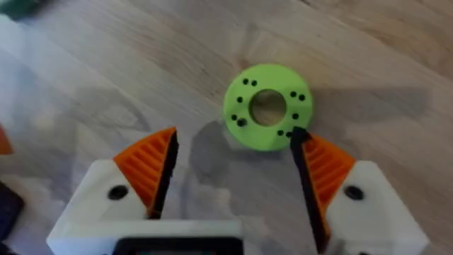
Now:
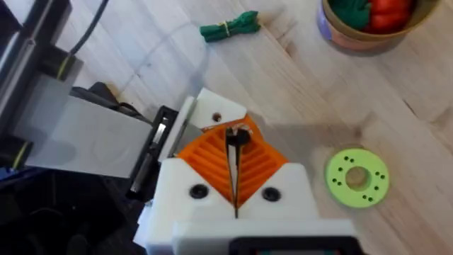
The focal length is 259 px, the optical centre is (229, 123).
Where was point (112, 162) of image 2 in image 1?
out of view
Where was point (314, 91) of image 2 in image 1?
[167, 28]
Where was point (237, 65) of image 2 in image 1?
[65, 35]
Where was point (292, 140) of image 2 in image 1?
[165, 106]
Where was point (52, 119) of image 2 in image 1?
out of view
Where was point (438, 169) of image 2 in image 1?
[369, 69]
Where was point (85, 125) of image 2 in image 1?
out of view
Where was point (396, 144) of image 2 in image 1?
[298, 56]
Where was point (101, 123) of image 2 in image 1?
out of view
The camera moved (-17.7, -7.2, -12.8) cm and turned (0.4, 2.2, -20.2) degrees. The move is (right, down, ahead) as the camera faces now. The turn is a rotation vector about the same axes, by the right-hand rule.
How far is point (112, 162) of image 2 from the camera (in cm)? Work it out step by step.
In image 1: out of view, so can't triangulate
Depth by eye ~ 23.1 cm
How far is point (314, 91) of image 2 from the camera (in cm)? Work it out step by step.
In image 1: (167, 28)
Lens distortion: small
With the camera's turn undone = (167, 28) rotated by (-0.4, -2.2, 20.2) degrees = (193, 12)
Parallax in x = 193 - 314 = -121 px
Pixels from centre = 193 - 229 = -36 px
Depth = (focal length * move right - pixels from centre * move ahead) / parallax = (259 * (-17.7) - (-36) * (-12.8)) / (-121) = (-4584.3 - 460.8) / (-121) = -5045.1 / (-121) = 41.7 cm
